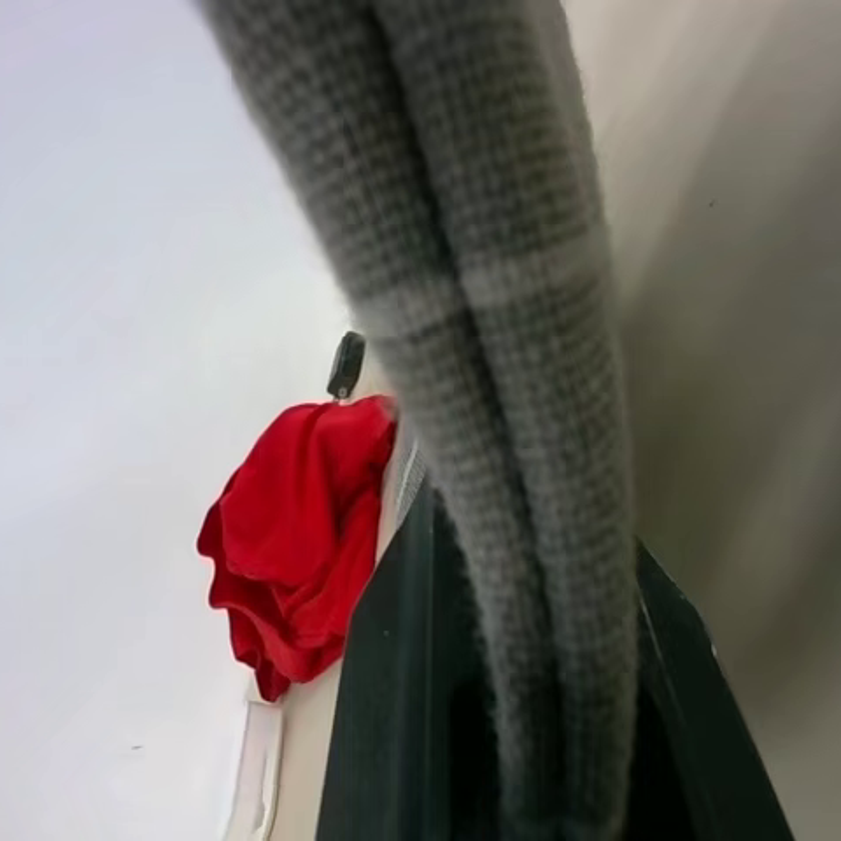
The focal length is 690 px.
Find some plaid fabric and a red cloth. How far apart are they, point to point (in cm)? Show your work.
Plaid fabric: pixel (479, 333), depth ≈ 5.6 cm
Red cloth: pixel (288, 533), depth ≈ 38.9 cm
Difference across the image ≈ 11.8 cm
Depth difference = 38.9 - 5.6 = 33.3 cm
Distance = √(difference across the image² + depth difference²) = √(11.8² + 33.3²) = 35.3 cm
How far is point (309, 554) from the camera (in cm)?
37.3
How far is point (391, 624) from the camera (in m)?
0.066
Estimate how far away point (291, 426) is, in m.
0.416
